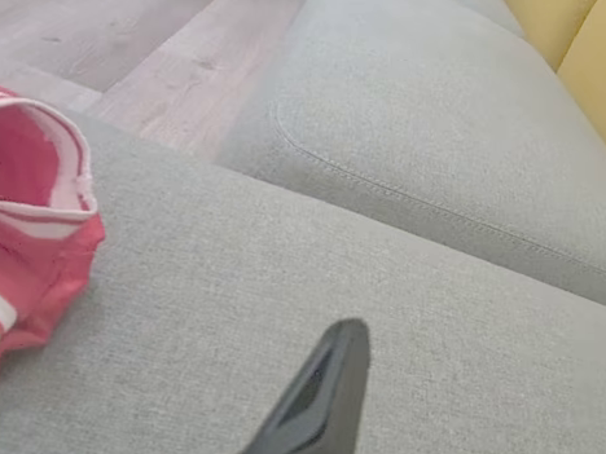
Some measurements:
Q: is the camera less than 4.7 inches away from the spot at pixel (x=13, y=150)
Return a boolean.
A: False
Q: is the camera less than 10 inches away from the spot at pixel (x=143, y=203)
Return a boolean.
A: False
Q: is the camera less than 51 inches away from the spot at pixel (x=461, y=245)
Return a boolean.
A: True
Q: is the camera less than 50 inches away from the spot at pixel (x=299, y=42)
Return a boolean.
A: True
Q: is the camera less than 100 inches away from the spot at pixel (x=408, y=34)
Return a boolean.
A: True
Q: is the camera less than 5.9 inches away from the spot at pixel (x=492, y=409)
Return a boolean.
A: False
